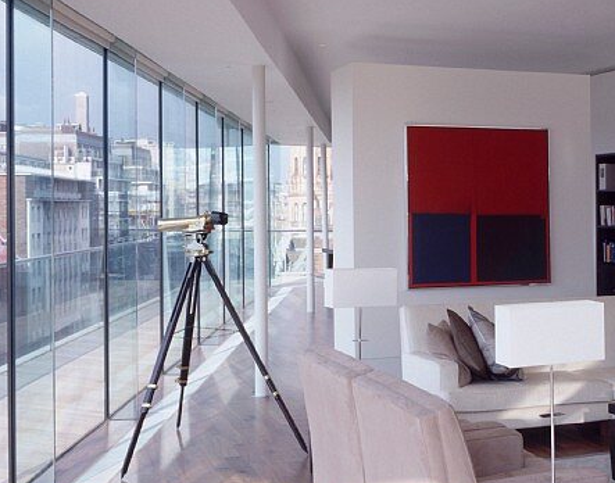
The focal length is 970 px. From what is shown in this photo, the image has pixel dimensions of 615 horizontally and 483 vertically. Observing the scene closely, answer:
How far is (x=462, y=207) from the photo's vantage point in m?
8.95

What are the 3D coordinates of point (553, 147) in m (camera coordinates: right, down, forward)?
(2.36, -0.90, 9.17)

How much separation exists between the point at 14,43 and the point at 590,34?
16.5 ft

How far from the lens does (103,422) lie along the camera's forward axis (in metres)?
7.25

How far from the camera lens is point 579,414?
5.86m

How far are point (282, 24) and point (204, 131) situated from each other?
9.43 feet

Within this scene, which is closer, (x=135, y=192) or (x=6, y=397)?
(x=6, y=397)

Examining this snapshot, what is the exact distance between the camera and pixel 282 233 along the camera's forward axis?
635 inches

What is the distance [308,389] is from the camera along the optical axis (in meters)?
4.59

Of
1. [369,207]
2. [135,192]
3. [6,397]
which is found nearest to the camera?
[6,397]

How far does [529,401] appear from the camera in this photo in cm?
590

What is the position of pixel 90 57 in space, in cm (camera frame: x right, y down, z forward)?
(-137, -117, 652)

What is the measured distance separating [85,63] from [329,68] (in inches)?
172

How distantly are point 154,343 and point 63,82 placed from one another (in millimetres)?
3293

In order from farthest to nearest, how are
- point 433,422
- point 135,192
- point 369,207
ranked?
point 369,207
point 135,192
point 433,422

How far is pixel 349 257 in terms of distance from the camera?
891 cm

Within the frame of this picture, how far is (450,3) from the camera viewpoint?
23.4 feet

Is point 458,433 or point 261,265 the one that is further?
point 261,265

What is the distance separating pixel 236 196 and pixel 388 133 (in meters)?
3.99

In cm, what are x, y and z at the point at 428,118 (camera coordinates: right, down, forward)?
(112, -112, 891)

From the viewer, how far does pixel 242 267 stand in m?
12.4

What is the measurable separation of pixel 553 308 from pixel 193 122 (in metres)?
7.36

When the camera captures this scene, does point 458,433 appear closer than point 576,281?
Yes
